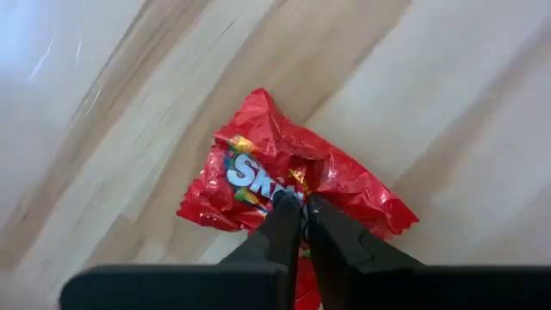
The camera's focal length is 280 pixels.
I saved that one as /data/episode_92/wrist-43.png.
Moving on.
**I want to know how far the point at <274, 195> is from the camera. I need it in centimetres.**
around 11.0 centimeters

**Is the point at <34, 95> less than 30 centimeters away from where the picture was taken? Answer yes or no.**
yes

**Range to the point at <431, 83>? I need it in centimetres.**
around 11.3 centimeters

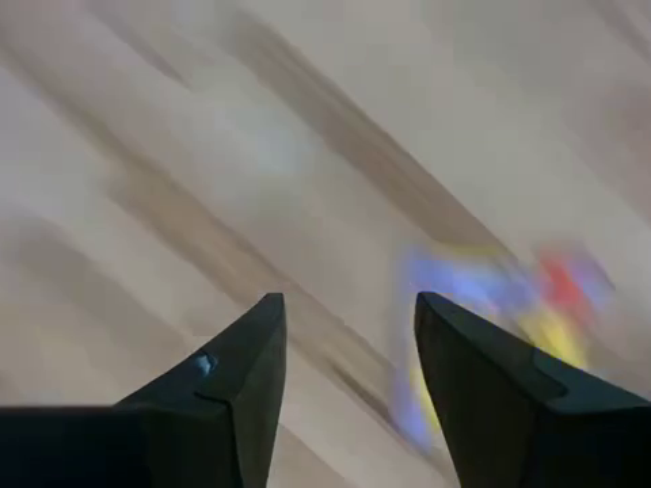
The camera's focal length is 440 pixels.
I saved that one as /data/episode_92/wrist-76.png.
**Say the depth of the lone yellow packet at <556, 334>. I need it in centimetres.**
around 18.9 centimeters

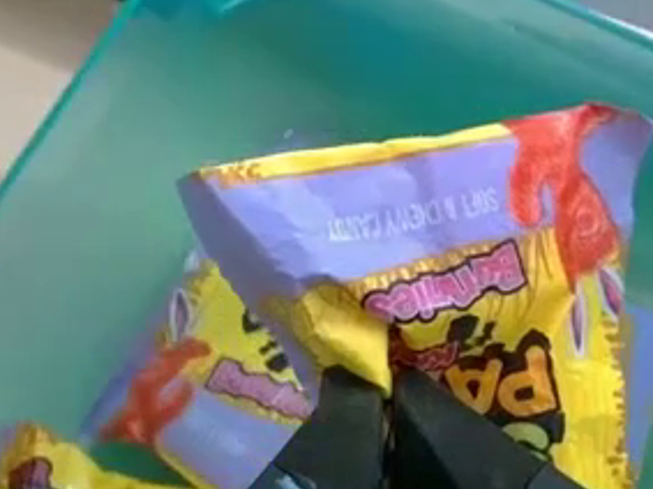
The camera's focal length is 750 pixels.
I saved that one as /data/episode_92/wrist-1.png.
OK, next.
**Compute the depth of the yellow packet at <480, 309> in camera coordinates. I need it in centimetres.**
around 10.3 centimeters

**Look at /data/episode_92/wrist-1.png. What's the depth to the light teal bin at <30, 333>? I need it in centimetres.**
around 16.8 centimeters

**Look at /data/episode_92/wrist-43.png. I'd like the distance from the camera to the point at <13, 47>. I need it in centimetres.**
around 12.2 centimeters

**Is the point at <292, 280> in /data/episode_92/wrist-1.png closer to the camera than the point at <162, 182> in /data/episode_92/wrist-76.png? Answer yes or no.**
yes

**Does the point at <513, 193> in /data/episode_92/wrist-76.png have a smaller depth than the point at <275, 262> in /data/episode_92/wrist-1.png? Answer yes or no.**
no

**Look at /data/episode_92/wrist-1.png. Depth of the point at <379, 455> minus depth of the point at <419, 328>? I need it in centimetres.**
around -2.3 centimeters

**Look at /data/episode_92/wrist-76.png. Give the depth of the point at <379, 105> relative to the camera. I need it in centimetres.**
around 18.0 centimeters

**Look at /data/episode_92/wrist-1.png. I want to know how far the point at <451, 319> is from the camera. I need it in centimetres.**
around 10.2 centimeters

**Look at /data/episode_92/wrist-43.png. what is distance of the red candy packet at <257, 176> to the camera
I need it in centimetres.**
around 11.2 centimeters

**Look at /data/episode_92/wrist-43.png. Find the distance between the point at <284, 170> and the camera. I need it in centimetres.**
around 11.0 centimeters

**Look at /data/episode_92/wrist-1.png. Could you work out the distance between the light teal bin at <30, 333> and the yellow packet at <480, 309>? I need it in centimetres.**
around 10.9 centimeters

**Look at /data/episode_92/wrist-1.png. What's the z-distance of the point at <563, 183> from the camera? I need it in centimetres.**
around 10.9 centimeters

